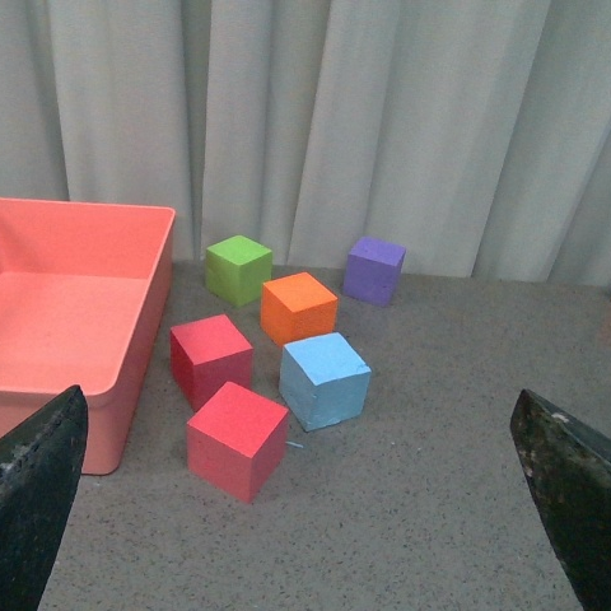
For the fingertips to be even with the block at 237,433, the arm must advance 20.9 centimeters.
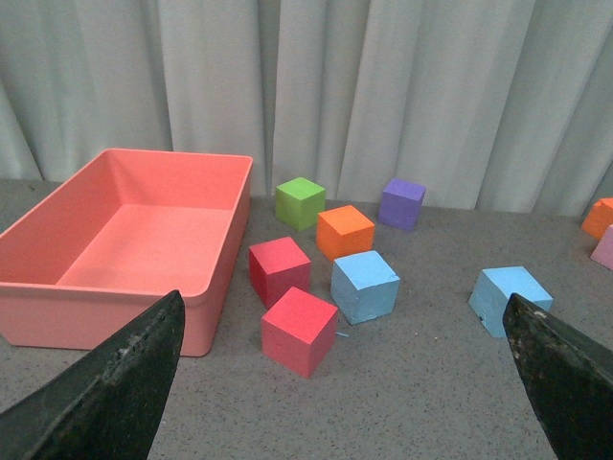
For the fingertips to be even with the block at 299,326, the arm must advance 21.0 centimeters.
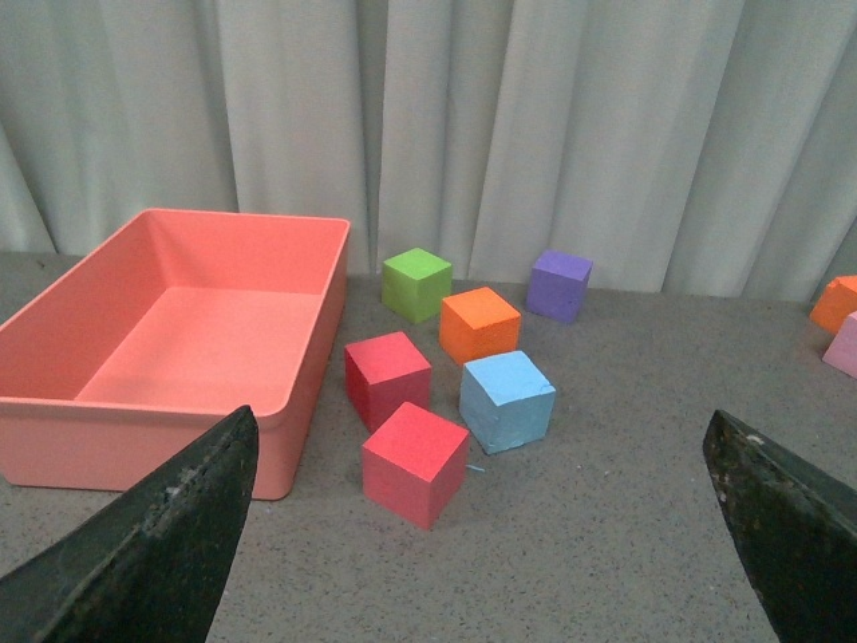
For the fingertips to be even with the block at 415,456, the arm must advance 20.9 centimeters.
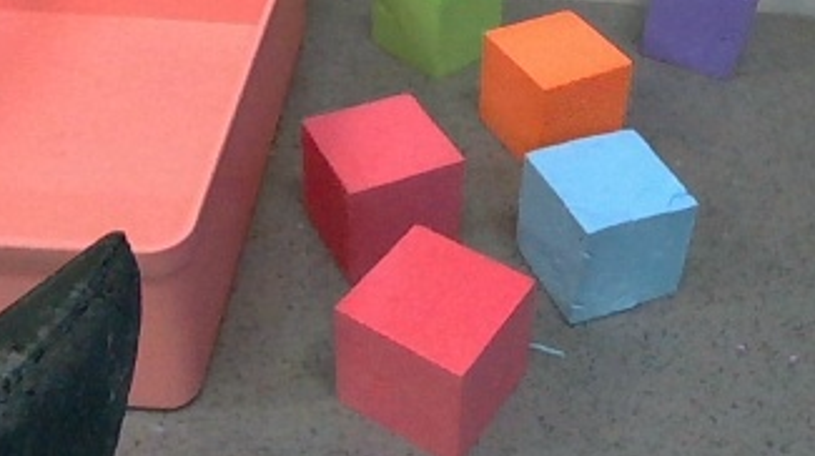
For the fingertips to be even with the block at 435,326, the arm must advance 20.9 centimeters.
